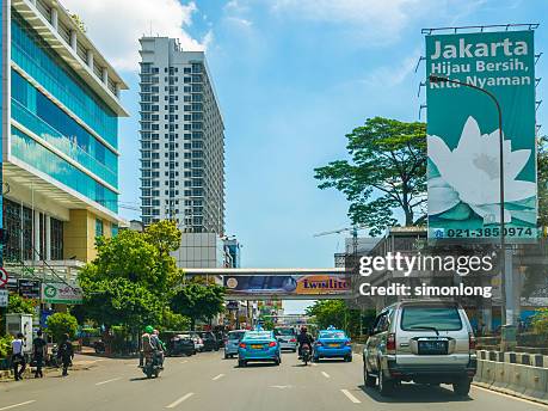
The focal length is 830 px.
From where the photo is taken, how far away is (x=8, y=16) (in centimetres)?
4566

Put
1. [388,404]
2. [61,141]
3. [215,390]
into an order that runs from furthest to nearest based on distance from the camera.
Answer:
[61,141] > [215,390] > [388,404]

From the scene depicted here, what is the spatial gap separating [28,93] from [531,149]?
33148 millimetres

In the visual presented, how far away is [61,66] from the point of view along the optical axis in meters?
62.8

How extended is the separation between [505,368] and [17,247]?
4489 cm

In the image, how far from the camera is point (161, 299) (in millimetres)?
60023

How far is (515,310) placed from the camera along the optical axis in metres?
48.3

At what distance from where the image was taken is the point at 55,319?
43.7 metres

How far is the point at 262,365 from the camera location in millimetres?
36317

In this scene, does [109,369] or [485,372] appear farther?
[109,369]

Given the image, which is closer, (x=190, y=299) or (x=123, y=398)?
(x=123, y=398)

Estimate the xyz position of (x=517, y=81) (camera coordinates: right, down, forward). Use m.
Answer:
(11.13, -5.64, 37.68)

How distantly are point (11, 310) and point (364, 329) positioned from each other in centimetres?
4146

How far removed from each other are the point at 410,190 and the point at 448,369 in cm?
4218

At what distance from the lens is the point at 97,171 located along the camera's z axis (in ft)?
236

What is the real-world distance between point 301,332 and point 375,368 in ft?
54.3

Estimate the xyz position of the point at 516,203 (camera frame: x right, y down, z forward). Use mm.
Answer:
(11081, -81, 37710)

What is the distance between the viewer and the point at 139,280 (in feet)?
191

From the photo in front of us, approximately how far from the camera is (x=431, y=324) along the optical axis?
1743 centimetres

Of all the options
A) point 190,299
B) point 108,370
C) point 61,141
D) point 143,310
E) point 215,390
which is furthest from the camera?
point 190,299

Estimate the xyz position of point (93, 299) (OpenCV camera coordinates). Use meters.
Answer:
(-11.11, 5.78, 51.01)

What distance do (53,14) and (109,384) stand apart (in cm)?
4147

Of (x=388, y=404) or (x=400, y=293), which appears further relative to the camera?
(x=400, y=293)
